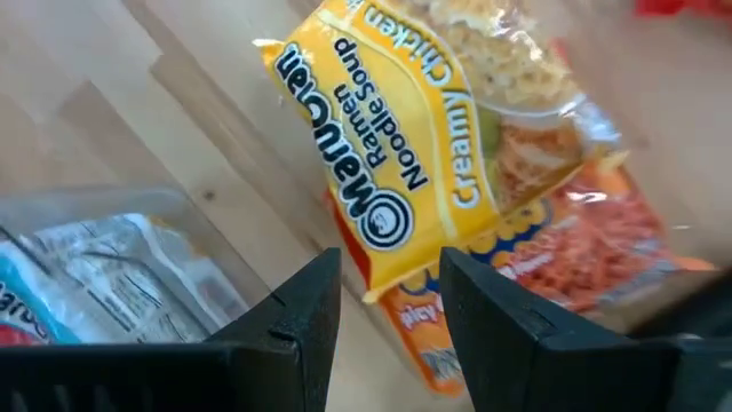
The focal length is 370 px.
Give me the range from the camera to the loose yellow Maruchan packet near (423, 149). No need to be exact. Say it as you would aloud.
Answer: fourteen centimetres
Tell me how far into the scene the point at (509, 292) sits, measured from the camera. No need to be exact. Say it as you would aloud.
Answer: eight centimetres
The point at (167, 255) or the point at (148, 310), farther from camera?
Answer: the point at (167, 255)
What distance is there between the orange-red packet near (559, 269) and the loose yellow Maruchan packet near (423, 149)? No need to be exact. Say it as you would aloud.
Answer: eight centimetres
